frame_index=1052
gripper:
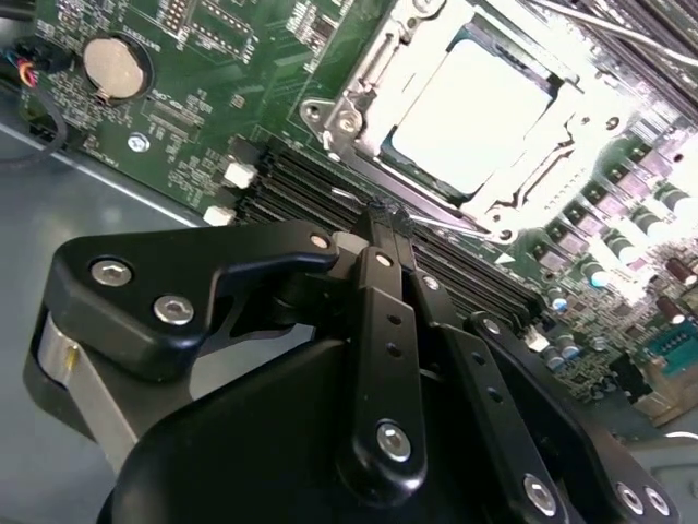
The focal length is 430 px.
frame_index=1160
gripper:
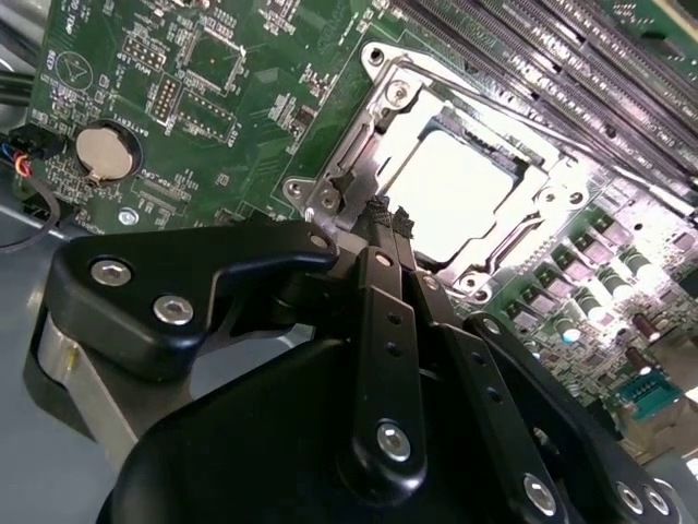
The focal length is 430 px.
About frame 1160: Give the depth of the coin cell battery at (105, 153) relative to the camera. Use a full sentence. The photo places the coin cell battery at (105, 153) at a depth of 6.1 inches.
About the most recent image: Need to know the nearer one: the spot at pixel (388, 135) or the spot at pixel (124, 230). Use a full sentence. Comparing the spot at pixel (388, 135) and the spot at pixel (124, 230), the smaller distance from the camera belongs to the spot at pixel (388, 135).
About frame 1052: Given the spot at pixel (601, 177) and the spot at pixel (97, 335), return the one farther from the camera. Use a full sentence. Of the spot at pixel (601, 177) and the spot at pixel (97, 335), the camera is farther from the spot at pixel (601, 177).
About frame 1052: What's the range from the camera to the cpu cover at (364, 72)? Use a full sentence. The distance between the camera and the cpu cover at (364, 72) comes out to 5.7 inches.
